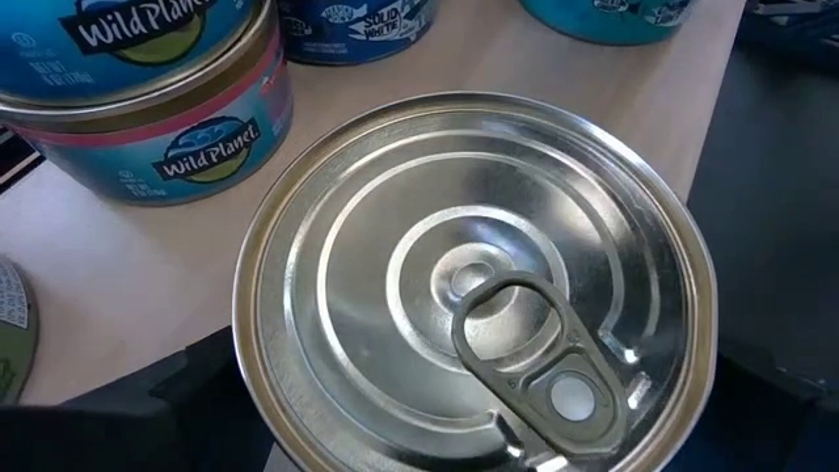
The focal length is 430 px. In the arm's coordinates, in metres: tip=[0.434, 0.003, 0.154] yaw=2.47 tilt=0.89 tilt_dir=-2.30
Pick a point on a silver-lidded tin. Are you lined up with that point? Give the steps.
Silver-lidded tin: at (473, 283)
Going straight down, the gripper lands at: (462, 314)
Error right in the image ≈ -0.003 m
Error up in the image ≈ -0.005 m (as if seen from straight overhead; perspective puts the point's pixel above the landing spot)
Image right, in the arm's axes = (cos(yaw), sin(yaw)) = (cos(2.47), sin(2.47)) = (-0.783, 0.622)
Image up, in the arm's axes = (-sin(yaw), cos(yaw)) = (-0.622, -0.783)
Move = error right × image right + error up × image up = -0.003 × (-0.783, 0.622) + (-0.005) × (-0.622, -0.783) = (0.005, 0.002) m
New position = tip + move = (0.434, 0.003) + (0.005, 0.002) = (0.439, 0.005) m
Distance to move = √(0.005² + 0.002²) = 0.005 m
Lined up (within 0.02 m)? 0.005 < 0.02, so yes
